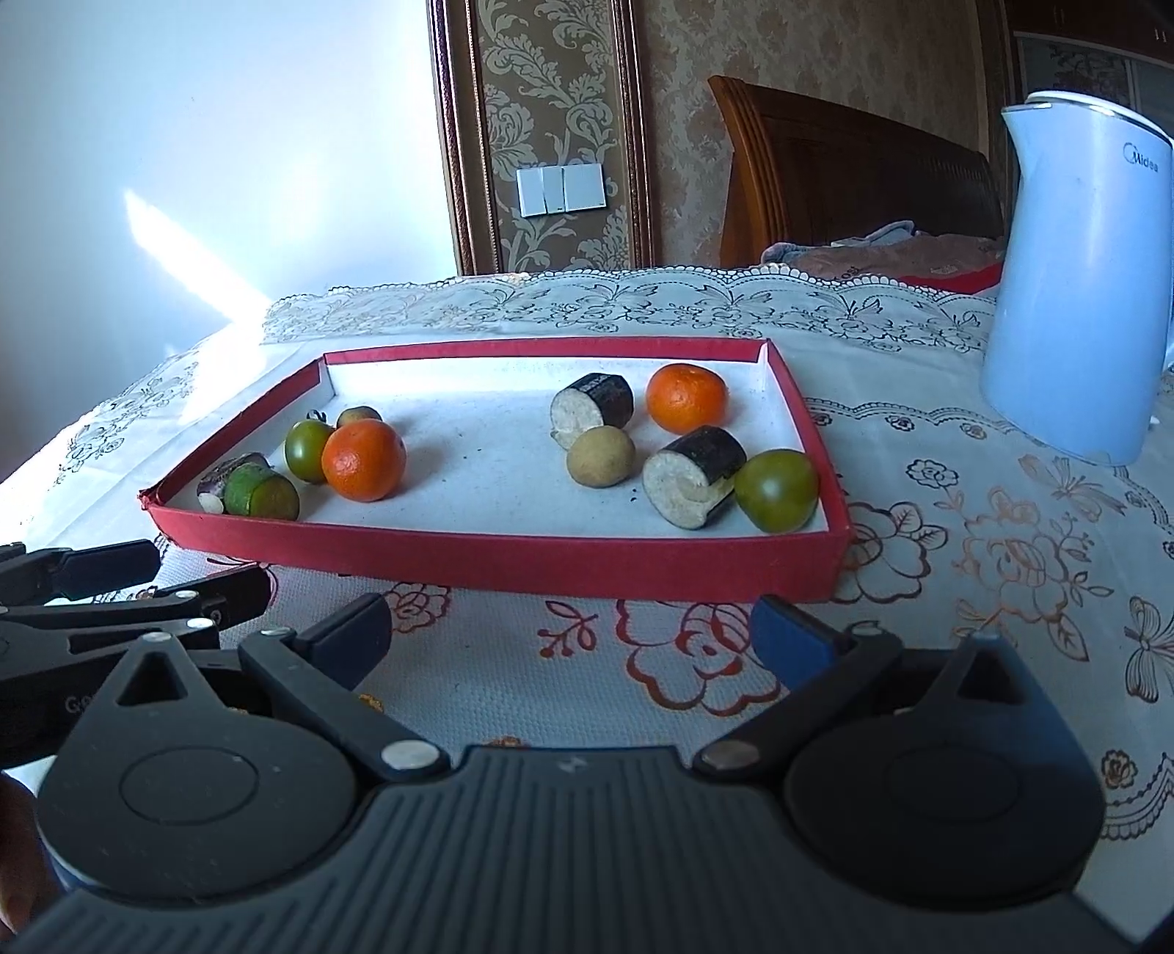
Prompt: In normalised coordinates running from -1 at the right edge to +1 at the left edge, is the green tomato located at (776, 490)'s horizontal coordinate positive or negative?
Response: negative

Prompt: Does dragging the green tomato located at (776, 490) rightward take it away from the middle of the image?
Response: yes

